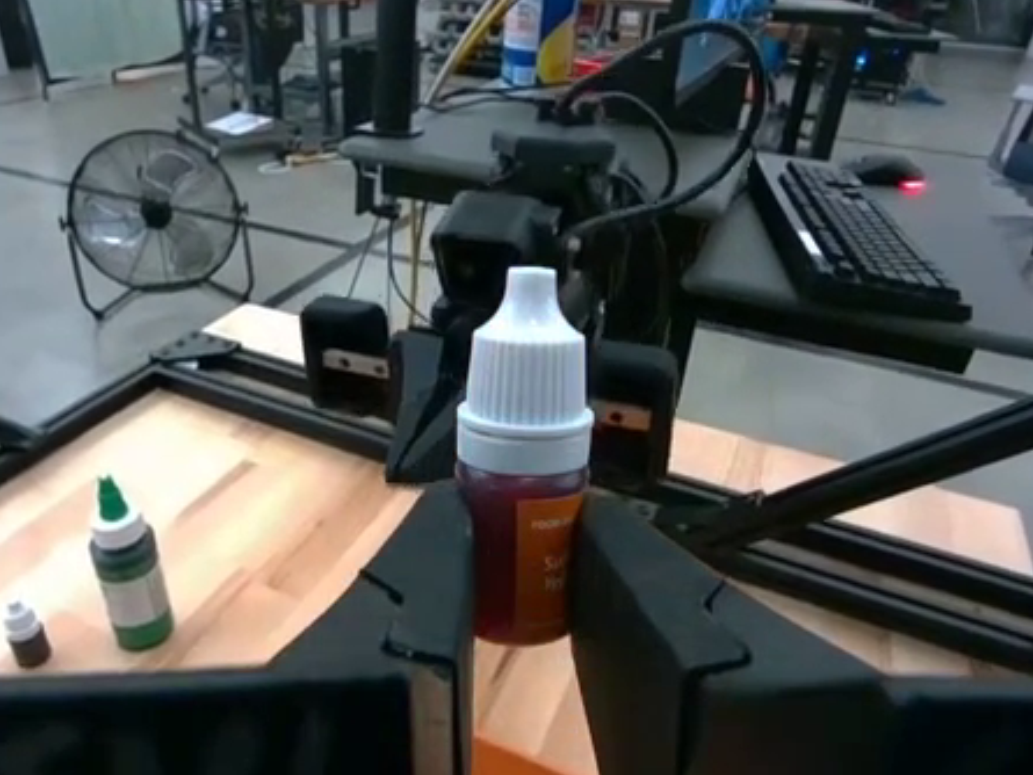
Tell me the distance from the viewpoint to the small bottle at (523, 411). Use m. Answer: 0.092
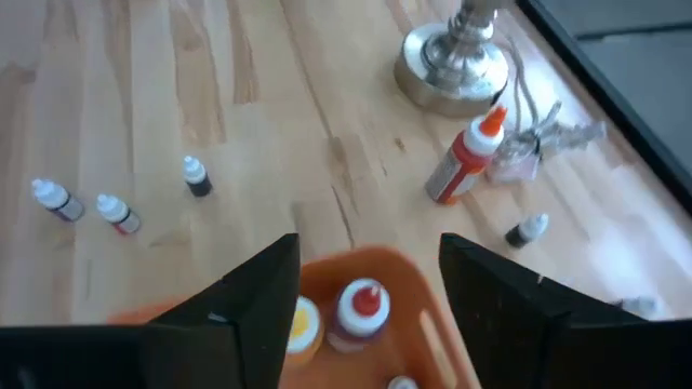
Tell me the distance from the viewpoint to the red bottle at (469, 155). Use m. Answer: 0.278
